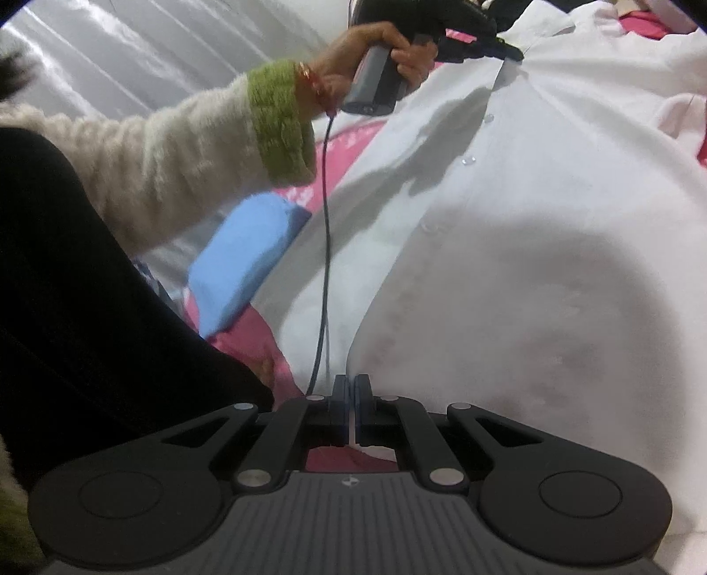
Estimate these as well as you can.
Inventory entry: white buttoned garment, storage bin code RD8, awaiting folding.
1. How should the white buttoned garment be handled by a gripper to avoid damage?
Grip the fabric gently, without pulling on buttons.
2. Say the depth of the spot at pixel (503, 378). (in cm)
17.3 cm
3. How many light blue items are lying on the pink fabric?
One.
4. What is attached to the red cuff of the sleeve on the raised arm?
The cuff is green, not red; nothing is evidently attached to it.
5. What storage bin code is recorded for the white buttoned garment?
RD8
